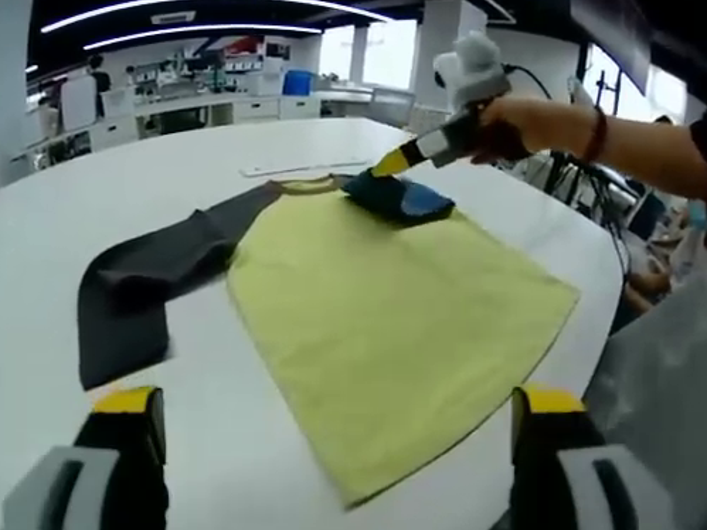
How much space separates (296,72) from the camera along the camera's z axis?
228.1cm

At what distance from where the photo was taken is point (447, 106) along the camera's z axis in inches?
151.44

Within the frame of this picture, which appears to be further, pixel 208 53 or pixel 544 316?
pixel 208 53

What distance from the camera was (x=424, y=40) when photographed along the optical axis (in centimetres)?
367.0

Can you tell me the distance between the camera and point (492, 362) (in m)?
0.228

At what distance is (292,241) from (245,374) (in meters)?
0.180

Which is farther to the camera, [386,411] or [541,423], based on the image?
[386,411]

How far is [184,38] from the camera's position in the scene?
399.5 centimetres

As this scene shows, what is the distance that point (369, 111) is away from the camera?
270.7 centimetres

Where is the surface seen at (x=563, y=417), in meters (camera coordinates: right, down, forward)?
(0.068, 0.048, 0.069)

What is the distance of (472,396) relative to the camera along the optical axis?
200mm

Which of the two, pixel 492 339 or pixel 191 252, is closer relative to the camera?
pixel 492 339

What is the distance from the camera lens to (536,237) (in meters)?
0.455

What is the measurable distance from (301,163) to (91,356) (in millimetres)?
528

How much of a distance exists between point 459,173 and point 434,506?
2.343 ft

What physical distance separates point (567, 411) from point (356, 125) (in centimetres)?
118.1

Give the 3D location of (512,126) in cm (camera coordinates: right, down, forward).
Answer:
(16.4, -14.0, 25.0)
